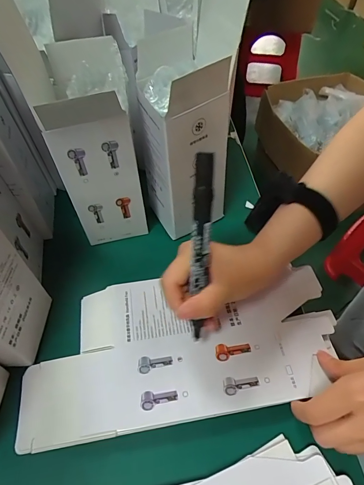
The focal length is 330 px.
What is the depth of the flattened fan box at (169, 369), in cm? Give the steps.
Edge pixels: (22, 381), (334, 318)
Physical span: about 30.4 cm
Span in the image = sqrt((334 - 22)^2 + (381 - 318)^2) = 318 px
Depth = focal length * physical span / span in the image = 330 * 30.4 / 318 = 31.5 cm
